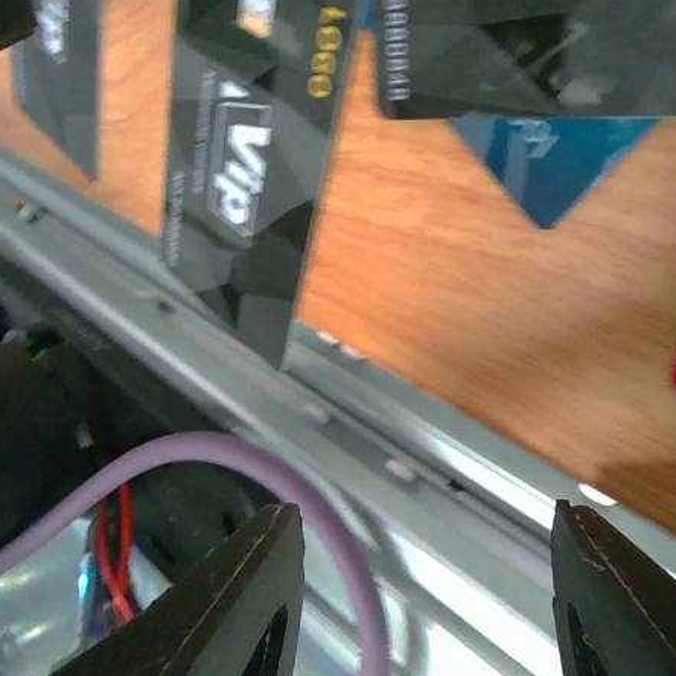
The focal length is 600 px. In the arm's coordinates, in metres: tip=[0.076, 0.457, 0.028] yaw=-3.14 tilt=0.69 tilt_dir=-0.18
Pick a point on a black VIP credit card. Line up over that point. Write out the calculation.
Black VIP credit card: at (264, 49)
Going straight down, the gripper lands at: (496, 483)
Gap right in the image: about -0.055 m
Gap up in the image: about 0.077 m
Image right, in the arm's axes = (cos(yaw), sin(yaw)) = (cos(-3.14), sin(-3.14)) = (-1.000, -0.002)
Image up, in the arm's axes = (-sin(yaw), cos(yaw)) = (0.002, -1.000)
Move = gap right * image right + gap up * image up = -0.055 * (-1.000, -0.002) + 0.077 * (0.002, -1.000) = (0.055, -0.077) m
Goal = tip + move = (0.076, 0.457) + (0.055, -0.077) = (0.131, 0.380) m
Length of the move = sqrt(0.055^2 + (-0.077)^2) = 0.095 m
Lined up to begin with (within 0.02 m)? 0.095 >= 0.02, so no
